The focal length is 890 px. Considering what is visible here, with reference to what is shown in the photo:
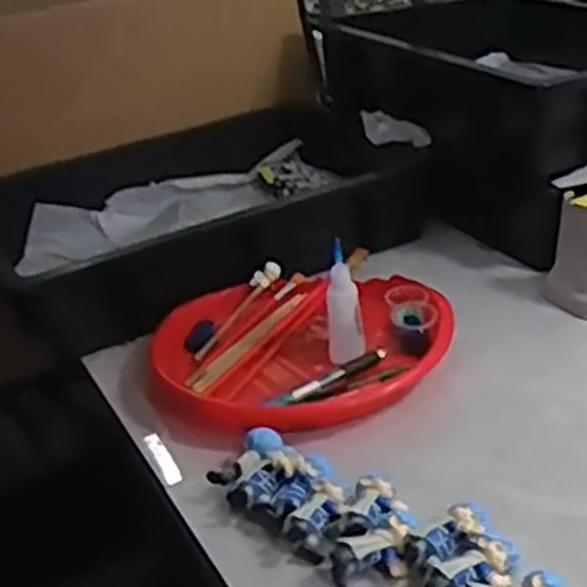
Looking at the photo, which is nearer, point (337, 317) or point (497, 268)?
point (337, 317)

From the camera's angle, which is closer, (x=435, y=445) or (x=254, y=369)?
(x=435, y=445)

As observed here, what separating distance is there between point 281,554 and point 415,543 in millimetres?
93

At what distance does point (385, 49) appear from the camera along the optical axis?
1.033 metres

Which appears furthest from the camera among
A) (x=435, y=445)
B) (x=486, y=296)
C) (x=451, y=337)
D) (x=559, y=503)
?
(x=486, y=296)

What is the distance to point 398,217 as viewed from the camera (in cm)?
94.7

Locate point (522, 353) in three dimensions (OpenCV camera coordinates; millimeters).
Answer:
(190, 49, 721)

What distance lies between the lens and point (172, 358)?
2.561ft

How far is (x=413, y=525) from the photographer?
0.535 metres

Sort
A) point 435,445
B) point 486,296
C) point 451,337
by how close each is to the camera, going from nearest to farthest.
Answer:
point 435,445, point 451,337, point 486,296

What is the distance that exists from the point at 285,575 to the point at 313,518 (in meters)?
0.039

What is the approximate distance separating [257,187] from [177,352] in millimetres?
390

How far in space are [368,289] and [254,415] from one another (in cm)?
19.8

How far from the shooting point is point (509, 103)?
0.839 m

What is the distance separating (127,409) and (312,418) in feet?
0.565

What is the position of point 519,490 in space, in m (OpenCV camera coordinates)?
(0.153, 0.132, 0.578)

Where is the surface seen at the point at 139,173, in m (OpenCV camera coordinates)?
(-0.179, -0.137, 1.086)

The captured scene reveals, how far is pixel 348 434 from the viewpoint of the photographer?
2.158 feet

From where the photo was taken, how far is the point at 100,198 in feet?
3.532

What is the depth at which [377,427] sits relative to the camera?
2.174 feet

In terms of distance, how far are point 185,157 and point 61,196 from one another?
14.9 centimetres

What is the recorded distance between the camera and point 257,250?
861mm
